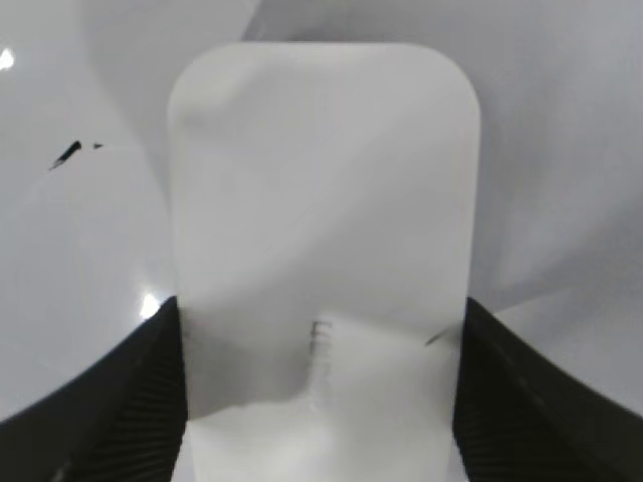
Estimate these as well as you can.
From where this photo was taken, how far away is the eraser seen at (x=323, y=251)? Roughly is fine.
0.10 m
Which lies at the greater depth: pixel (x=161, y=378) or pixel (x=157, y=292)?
pixel (x=157, y=292)
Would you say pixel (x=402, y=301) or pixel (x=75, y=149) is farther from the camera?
pixel (x=75, y=149)
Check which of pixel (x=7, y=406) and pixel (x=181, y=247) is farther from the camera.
pixel (x=7, y=406)
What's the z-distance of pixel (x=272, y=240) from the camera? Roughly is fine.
0.10 m
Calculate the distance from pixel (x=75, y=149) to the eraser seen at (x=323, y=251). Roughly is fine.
0.08 m
